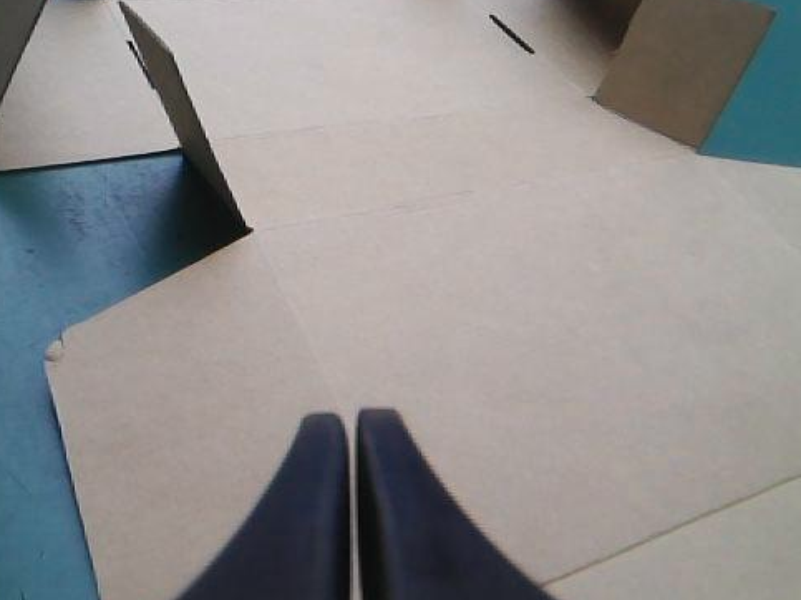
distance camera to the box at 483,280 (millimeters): 406
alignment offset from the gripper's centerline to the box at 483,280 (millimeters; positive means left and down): [-70, 83]
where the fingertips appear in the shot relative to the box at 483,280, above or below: below
